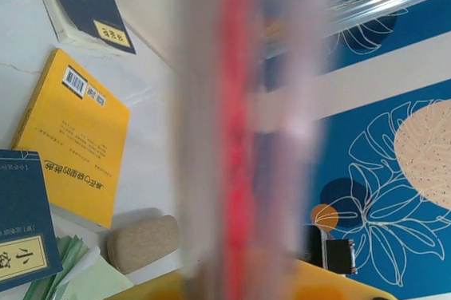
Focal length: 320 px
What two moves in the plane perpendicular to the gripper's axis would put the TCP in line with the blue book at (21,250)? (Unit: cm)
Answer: 20.0 to the left and 13.0 down
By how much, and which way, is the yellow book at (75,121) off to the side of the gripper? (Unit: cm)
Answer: 21.7 to the left
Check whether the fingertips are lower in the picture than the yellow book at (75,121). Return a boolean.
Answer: true
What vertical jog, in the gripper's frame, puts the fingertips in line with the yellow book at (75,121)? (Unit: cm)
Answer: 6.8 down
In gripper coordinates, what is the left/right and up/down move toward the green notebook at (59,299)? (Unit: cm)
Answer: 17.8 to the left and 18.7 down
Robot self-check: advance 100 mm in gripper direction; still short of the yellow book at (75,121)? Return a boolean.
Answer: true
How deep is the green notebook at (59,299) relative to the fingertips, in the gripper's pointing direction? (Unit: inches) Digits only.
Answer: 5.4
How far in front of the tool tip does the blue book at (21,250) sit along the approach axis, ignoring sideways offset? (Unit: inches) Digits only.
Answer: 5.6
